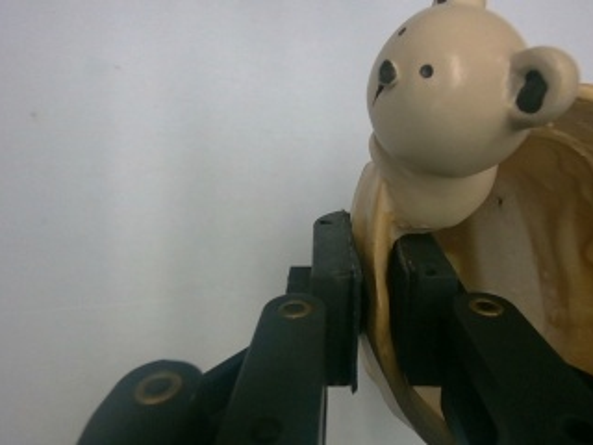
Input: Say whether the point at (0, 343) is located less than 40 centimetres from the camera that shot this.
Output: yes
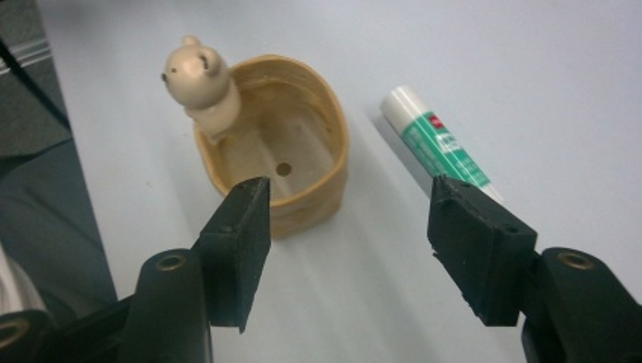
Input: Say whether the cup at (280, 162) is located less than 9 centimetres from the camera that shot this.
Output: no
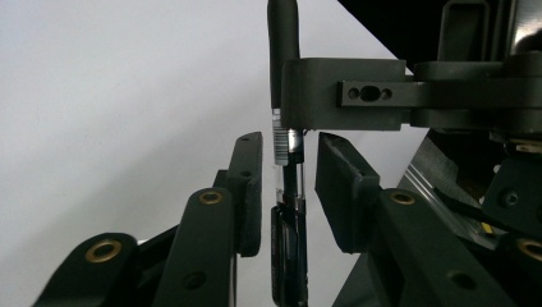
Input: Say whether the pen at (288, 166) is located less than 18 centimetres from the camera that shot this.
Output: yes
